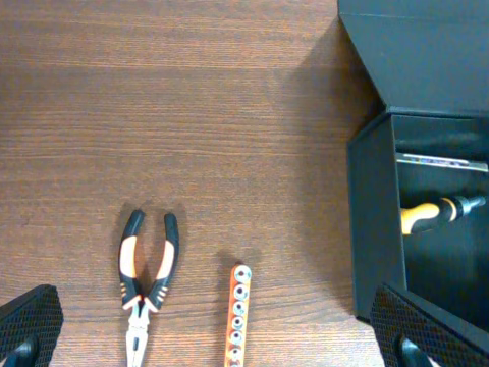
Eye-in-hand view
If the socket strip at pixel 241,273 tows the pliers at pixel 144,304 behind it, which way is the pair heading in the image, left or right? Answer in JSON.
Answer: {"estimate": "right"}
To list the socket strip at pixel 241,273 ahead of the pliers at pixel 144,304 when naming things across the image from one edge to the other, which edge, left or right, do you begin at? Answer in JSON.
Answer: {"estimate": "right"}
